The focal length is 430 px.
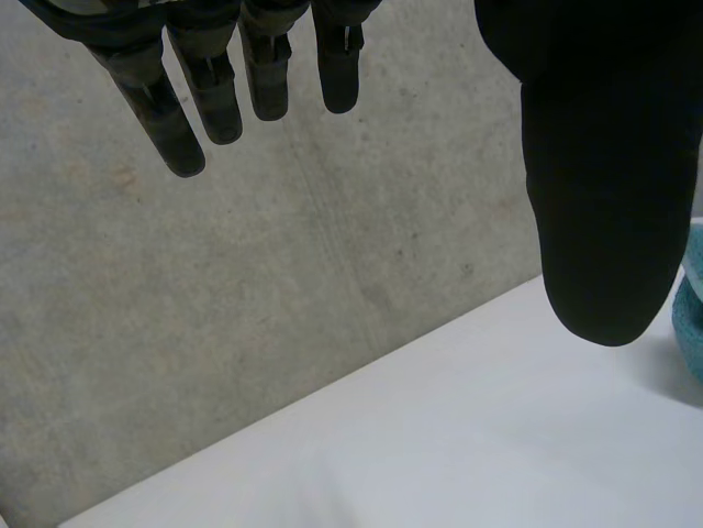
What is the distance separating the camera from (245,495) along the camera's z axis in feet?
1.669

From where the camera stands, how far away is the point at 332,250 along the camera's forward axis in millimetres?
699

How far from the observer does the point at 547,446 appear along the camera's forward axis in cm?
43.7

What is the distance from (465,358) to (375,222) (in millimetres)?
258

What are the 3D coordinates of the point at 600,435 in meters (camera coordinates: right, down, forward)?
(0.251, 0.170, 0.433)

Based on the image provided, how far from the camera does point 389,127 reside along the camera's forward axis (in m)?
0.715

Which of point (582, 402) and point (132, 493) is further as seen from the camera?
point (132, 493)

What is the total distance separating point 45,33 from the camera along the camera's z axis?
556 mm

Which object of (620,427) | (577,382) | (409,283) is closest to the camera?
(620,427)

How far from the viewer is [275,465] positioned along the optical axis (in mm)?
549

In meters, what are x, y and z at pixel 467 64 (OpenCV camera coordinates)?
(0.202, -0.357, 0.754)

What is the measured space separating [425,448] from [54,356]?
507 millimetres

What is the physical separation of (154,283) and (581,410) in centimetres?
57.3

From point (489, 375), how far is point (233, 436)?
39.1 cm

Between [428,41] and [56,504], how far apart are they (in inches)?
35.69

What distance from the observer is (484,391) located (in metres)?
0.552

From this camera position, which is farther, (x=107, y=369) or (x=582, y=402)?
(x=107, y=369)

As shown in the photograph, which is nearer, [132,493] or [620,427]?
[620,427]

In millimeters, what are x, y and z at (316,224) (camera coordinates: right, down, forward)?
(-57, -68, 687)

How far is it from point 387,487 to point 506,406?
17.4cm

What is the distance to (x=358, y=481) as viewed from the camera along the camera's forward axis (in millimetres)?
464

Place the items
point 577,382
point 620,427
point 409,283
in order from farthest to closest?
point 409,283, point 577,382, point 620,427

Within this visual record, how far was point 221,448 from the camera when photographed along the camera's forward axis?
63.3 centimetres
